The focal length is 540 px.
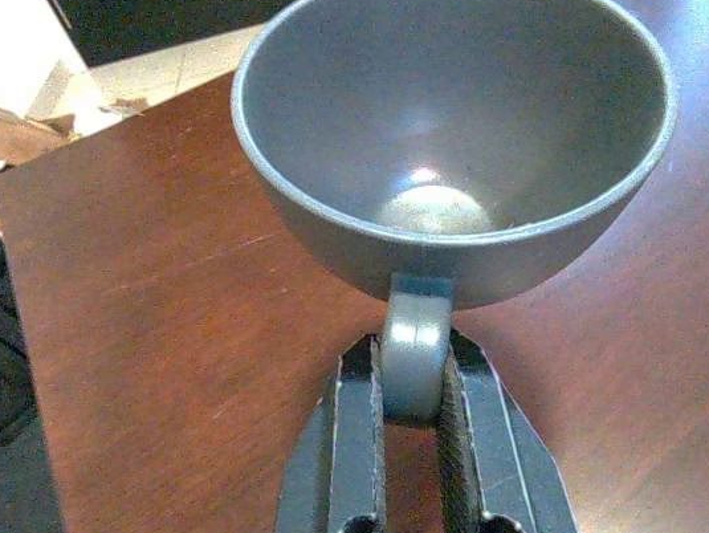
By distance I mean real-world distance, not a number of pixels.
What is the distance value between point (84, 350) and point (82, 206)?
124 millimetres

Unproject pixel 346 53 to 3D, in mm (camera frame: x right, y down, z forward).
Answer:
(-2, -58, 146)

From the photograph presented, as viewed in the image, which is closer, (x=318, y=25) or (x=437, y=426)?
(x=437, y=426)

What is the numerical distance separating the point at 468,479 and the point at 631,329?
0.577ft

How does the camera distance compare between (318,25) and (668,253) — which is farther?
(668,253)

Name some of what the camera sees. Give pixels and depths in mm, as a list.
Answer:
- cup [452,119]: 167 mm

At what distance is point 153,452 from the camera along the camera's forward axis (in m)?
0.218

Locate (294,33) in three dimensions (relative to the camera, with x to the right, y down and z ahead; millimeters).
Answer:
(-15, -57, 133)

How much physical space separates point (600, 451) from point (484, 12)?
5.87 inches

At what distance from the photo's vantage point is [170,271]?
0.935ft

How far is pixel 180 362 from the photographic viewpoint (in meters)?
0.245

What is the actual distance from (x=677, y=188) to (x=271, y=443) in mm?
229

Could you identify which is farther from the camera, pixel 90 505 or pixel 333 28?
pixel 90 505

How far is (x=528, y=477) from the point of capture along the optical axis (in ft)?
0.227

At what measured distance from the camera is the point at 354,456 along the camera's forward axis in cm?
7.3

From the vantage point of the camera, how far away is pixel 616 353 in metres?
0.210

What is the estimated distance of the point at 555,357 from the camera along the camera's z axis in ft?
0.703

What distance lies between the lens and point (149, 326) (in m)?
0.262
